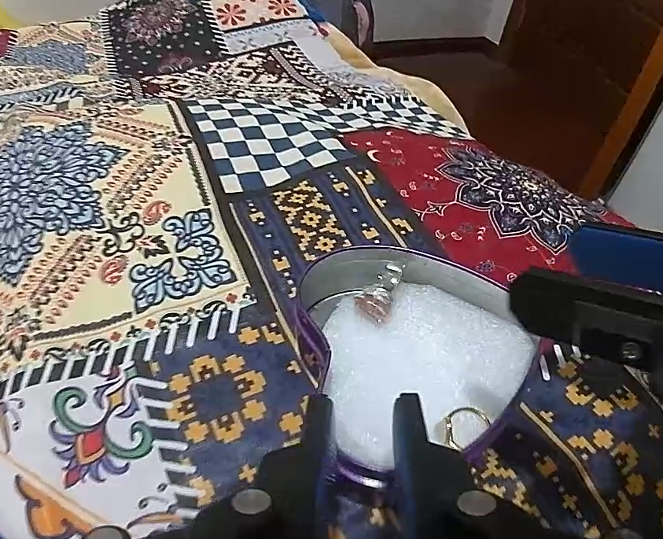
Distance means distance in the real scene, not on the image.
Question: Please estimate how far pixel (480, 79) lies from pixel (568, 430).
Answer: about 1950 mm

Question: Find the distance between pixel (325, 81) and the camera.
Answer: about 516 mm

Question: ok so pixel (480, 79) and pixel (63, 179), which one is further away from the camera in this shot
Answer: pixel (480, 79)

